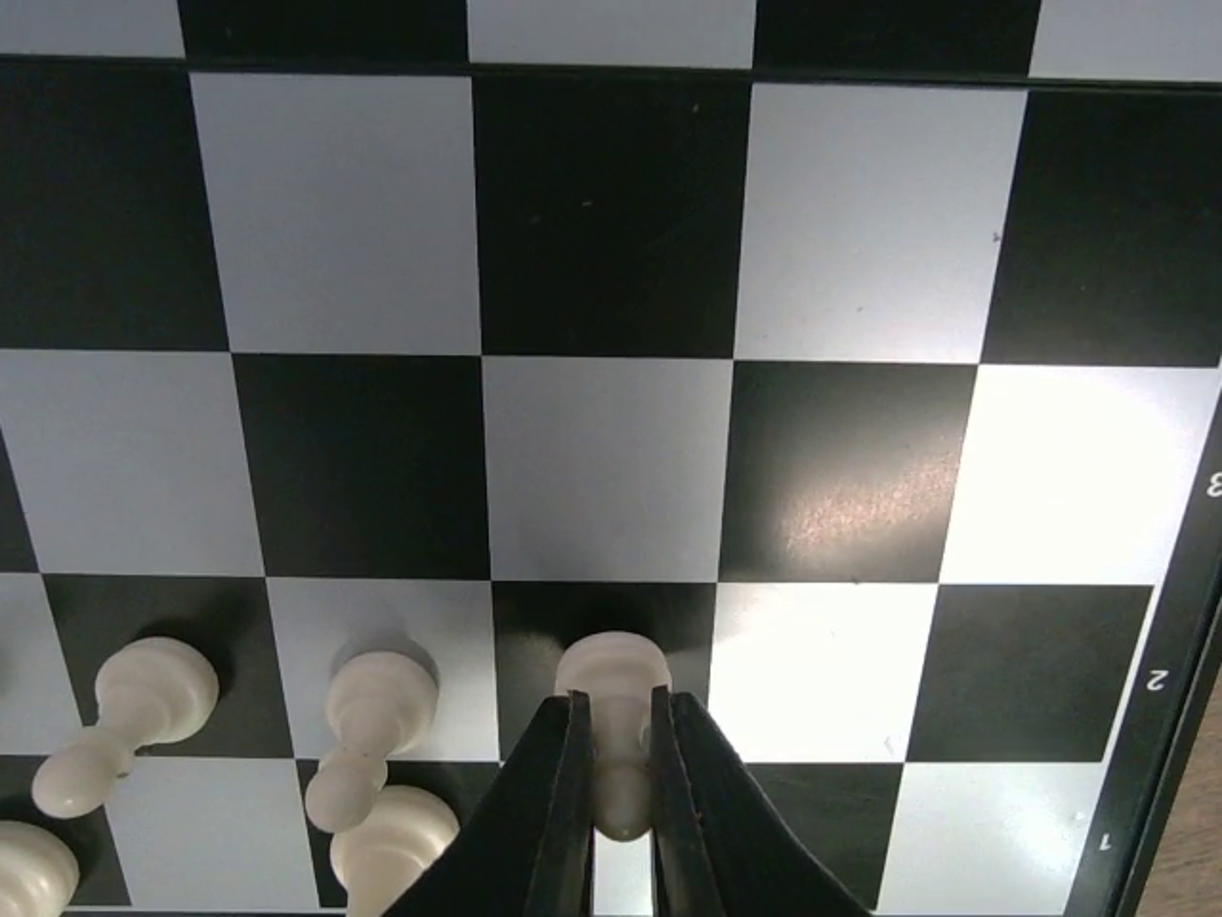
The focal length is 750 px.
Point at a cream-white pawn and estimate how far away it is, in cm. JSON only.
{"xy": [617, 667], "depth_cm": 10.1}
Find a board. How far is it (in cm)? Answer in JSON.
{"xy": [770, 335], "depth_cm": 9.3}
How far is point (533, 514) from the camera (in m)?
0.10
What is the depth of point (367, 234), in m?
0.09
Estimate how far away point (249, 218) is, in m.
0.09
